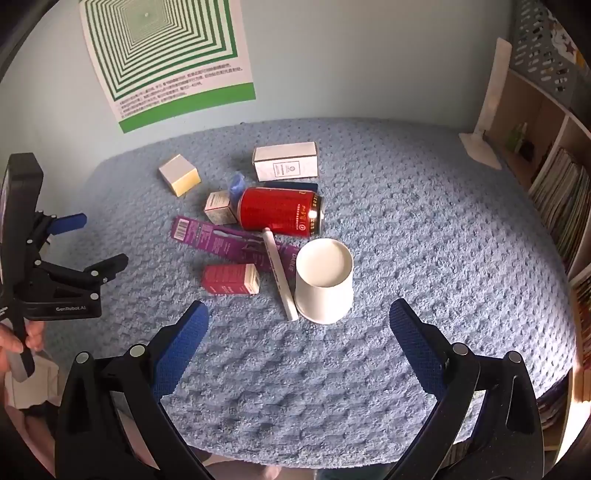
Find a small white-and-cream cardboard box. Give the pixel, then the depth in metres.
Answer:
(179, 174), 0.397 metres

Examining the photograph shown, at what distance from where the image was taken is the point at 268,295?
0.926 feet

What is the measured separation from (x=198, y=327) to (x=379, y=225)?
11.58 inches

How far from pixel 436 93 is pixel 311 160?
440 millimetres

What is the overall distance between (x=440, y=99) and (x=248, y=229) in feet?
1.987

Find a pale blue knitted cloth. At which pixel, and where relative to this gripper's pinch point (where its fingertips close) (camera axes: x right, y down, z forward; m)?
(387,228), offset (0.134, -0.055, 0.196)

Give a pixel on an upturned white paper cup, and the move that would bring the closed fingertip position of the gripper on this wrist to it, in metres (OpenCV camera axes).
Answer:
(324, 281), offset (0.022, 0.000, 0.069)

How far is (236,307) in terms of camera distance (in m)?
0.275

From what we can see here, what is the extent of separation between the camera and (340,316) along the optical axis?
9.83 inches

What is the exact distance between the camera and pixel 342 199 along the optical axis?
365 millimetres

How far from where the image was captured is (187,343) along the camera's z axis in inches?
3.44

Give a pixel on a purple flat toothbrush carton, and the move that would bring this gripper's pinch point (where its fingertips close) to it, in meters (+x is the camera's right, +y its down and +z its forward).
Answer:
(229, 242), offset (-0.101, -0.034, 0.192)

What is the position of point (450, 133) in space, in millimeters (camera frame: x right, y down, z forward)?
(437, -307, 487)

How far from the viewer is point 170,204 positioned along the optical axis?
0.399 meters

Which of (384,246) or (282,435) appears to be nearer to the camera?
(282,435)

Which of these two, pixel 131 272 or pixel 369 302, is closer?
pixel 369 302

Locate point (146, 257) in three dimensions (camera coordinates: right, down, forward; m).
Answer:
(-0.264, 0.029, 0.331)

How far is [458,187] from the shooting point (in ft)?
1.194

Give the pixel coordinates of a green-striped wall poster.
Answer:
(162, 54)

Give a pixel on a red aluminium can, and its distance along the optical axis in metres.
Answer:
(280,211), 0.286 metres

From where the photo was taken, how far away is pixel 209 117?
0.544m

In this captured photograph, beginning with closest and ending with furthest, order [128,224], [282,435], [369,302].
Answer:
[282,435]
[369,302]
[128,224]

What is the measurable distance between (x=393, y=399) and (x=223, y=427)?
0.650 feet
